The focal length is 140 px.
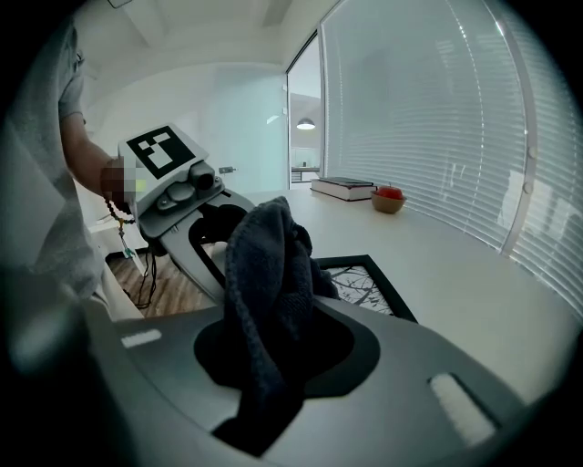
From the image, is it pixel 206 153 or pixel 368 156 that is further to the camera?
pixel 368 156

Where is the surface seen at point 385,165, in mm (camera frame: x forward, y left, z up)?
(549, -433, 297)

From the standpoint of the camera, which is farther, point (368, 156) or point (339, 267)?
point (368, 156)

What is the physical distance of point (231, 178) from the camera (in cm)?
161.3

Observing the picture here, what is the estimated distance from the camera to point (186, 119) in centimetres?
114.1

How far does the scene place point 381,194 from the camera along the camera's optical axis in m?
0.364

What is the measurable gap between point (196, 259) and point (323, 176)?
1.106 m

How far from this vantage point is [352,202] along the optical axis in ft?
1.530

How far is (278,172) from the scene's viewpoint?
179.0 cm

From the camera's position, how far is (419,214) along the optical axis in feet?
1.296

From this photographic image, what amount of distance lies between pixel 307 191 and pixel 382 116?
531 millimetres

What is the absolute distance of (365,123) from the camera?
22.80 inches

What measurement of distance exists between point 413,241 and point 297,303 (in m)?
0.289

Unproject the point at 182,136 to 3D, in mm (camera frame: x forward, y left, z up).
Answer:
(107, 120, 99)

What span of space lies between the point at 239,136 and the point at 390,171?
5.534 ft

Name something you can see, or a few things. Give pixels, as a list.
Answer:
- dark grey cloth [270, 275]

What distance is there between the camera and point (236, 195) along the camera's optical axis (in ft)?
0.559

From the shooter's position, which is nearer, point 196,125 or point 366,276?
point 366,276
